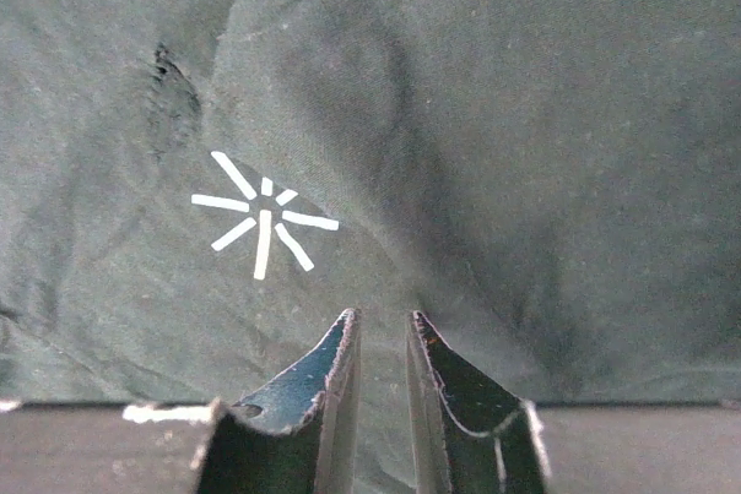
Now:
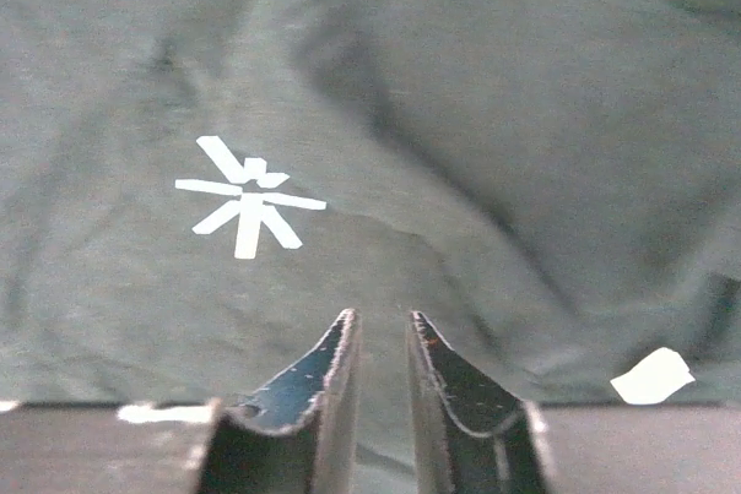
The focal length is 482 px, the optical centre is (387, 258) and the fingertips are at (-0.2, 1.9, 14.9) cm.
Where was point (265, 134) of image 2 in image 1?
[267, 146]
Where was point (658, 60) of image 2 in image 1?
out of view
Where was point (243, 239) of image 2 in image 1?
[258, 258]
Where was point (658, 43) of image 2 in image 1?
out of view
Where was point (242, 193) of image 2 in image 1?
[253, 210]
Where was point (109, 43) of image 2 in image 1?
[108, 50]
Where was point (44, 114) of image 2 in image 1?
[57, 127]
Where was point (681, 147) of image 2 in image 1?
out of view
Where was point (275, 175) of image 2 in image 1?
[284, 192]
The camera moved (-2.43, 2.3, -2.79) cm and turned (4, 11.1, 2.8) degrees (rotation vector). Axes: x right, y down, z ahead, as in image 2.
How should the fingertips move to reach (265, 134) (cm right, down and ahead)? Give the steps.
Match in image 1: (267, 146)
Lens distortion: small
Corrected for the turn = (267, 146) rotated by (-4, -11.1, -2.8) degrees = (159, 183)
Disparity in x = 159 - 265 = -106 px
Pixels from centre = 159 - 387 = -228 px
Depth = (focal length * move right - pixels from centre * move ahead) / disparity = (482 * (-2.43) - (-228) * (-2.79)) / (-106) = (-1171.26 - 636.12) / (-106) = -1807.38 / (-106) = 17.1 cm
Right of the camera = (x - centre x) * depth / focal length = (265 - 387) * 17.1 / 482 = -4.3 cm
Down from the camera = (y - centre y) * depth / focal length = (134 - 258) * 17.1 / 482 = -4.4 cm
From the fingertips = (right, down, depth) - fingertips = (-4.3, -4.4, 17.1) - (-0.2, 1.9, 14.9) = (-4.1, -6.3, 2.2) cm
Between the fingers? no
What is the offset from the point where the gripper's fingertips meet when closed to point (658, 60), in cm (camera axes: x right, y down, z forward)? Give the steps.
Match in image 1: out of view, so can't triangulate
Depth ~ 17.3 cm
Right of the camera = (x - centre x) * depth / focal length = (658 - 387) * 17.3 / 482 = 9.7 cm
Down from the camera = (y - centre y) * depth / focal length = (60 - 258) * 17.3 / 482 = -7.1 cm
From the fingertips = (right, down, depth) - fingertips = (9.7, -7.1, 17.3) - (-0.2, 1.9, 14.9) = (9.9, -9.0, 2.4) cm
Between the fingers? no
